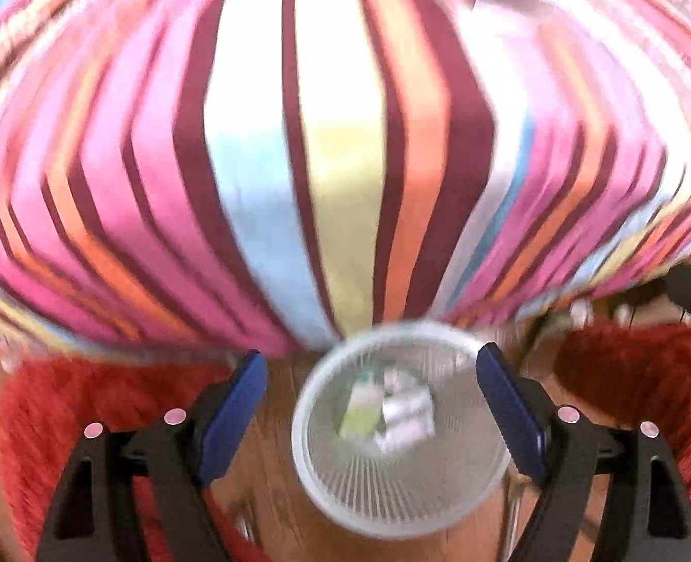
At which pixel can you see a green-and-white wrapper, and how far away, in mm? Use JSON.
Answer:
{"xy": [359, 410], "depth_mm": 451}

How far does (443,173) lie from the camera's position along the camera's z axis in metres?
0.123

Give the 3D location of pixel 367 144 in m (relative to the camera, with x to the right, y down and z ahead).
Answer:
(0.008, -0.052, 0.112)

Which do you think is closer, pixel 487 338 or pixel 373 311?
pixel 373 311

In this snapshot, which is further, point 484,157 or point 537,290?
point 537,290

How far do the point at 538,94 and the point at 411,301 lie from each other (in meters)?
0.174

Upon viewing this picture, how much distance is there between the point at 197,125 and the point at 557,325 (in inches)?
24.04

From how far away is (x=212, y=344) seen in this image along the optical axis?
0.281 metres

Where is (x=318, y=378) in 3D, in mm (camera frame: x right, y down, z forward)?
(-29, 100, 313)

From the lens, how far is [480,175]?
0.125 metres

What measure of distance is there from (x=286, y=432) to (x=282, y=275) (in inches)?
17.14

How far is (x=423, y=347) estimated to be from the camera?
0.368 meters

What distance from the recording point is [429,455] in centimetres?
42.4

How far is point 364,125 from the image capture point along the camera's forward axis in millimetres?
107

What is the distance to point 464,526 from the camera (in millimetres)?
443

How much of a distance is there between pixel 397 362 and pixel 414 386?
0.049 metres

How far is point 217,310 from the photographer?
21.0cm

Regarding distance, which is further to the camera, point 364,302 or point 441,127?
point 364,302

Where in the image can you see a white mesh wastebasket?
(351, 492)
